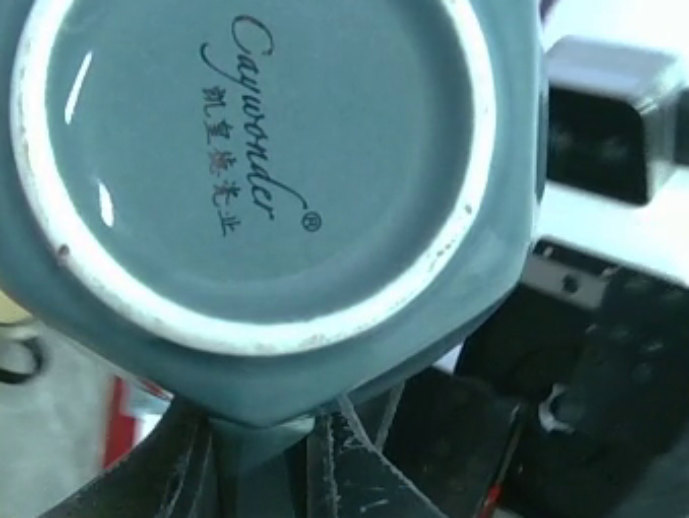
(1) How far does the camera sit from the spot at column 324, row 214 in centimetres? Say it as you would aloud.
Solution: ten centimetres
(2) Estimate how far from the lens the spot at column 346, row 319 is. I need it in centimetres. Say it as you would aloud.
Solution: nine centimetres
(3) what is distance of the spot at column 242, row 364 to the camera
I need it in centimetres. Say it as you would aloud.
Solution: ten centimetres
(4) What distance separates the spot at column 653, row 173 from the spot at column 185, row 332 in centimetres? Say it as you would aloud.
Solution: seventeen centimetres
